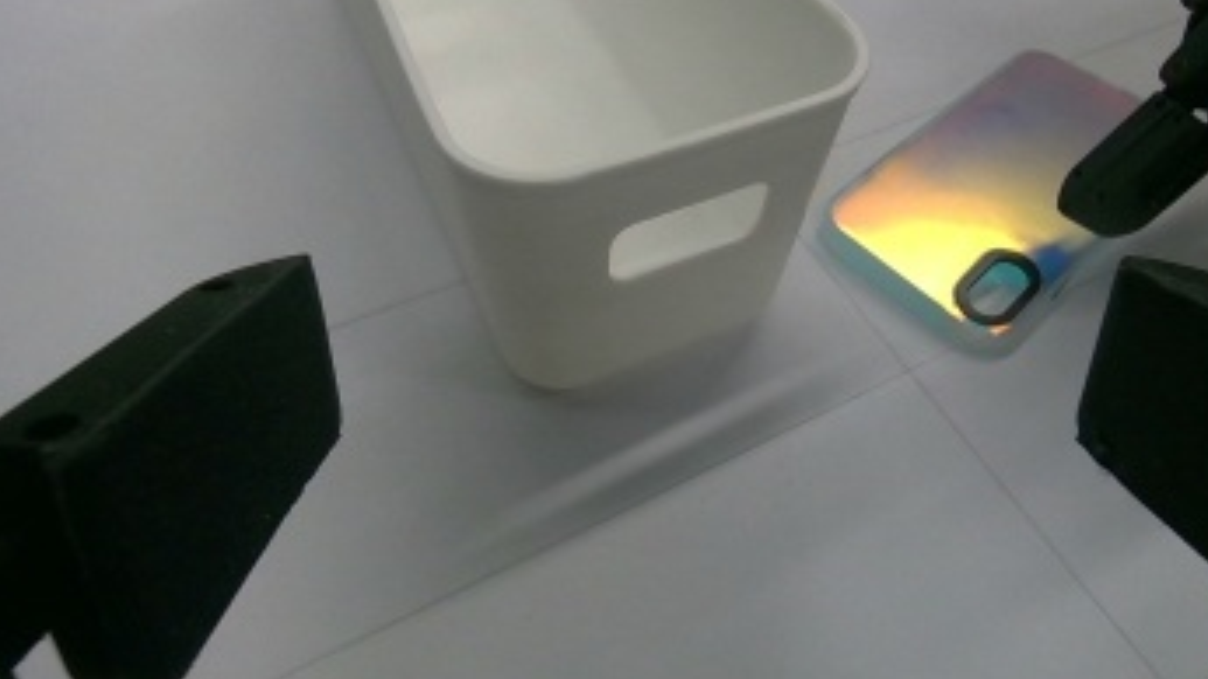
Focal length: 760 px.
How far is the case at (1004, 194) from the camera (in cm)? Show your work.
Physical size: about 7.6 cm
Edges: (925, 128), (1086, 262)
Apparent size = sqrt((1086 - 925)^2 + (262 - 128)^2) = 209 px
Depth = focal length * physical size / apparent size = 760 * 7.6 / 209 = 27.6 cm
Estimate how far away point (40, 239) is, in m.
0.246
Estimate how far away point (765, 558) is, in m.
0.200
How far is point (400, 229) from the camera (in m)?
0.257
